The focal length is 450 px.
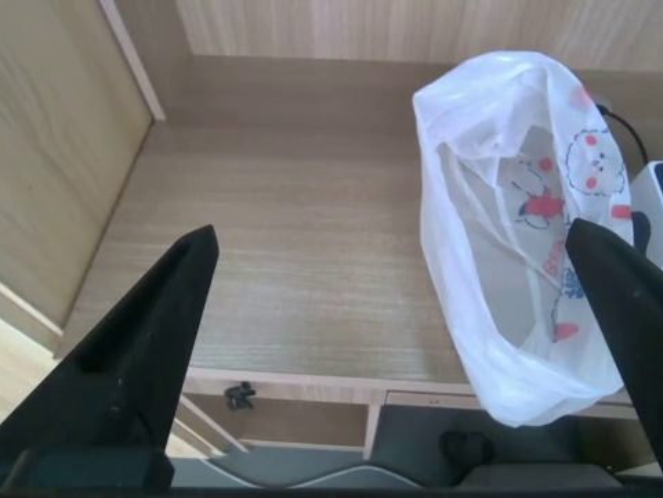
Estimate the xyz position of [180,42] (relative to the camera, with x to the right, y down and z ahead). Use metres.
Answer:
(-0.200, -0.272, 0.609)

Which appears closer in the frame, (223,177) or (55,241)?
(55,241)

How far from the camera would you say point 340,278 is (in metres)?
0.45

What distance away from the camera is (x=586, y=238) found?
0.378 ft

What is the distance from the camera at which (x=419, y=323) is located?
0.42 m

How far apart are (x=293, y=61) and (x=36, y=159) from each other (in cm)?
36.8

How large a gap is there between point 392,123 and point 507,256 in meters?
0.23

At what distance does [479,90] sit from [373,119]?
150mm

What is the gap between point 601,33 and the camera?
57.0 cm

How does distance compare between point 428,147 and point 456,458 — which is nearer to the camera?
point 428,147

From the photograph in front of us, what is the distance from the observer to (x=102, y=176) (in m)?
0.49

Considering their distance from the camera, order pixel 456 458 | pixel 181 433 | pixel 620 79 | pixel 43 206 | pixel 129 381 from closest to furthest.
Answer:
pixel 129 381 < pixel 43 206 < pixel 620 79 < pixel 181 433 < pixel 456 458

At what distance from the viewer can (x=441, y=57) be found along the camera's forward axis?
24.54 inches

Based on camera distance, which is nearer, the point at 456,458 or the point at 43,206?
the point at 43,206

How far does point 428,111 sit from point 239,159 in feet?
0.74

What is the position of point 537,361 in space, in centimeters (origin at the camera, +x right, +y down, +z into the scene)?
(14.2, 7.8, 30.8)

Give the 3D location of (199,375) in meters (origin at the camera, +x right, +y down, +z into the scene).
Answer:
(-0.121, 0.115, 0.416)

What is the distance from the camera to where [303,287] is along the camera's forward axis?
44.6 centimetres

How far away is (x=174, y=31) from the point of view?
594 mm

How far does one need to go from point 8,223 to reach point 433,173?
34.5 cm

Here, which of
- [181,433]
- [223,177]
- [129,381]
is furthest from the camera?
[181,433]

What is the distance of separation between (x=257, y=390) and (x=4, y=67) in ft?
1.14

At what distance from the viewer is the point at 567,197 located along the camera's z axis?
45.5 cm
